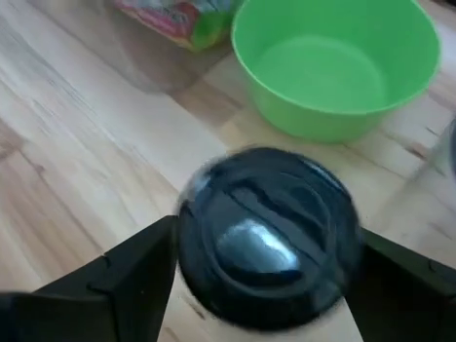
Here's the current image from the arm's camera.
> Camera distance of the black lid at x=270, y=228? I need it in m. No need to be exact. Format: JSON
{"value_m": 0.08}
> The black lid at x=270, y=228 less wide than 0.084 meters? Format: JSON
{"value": true}
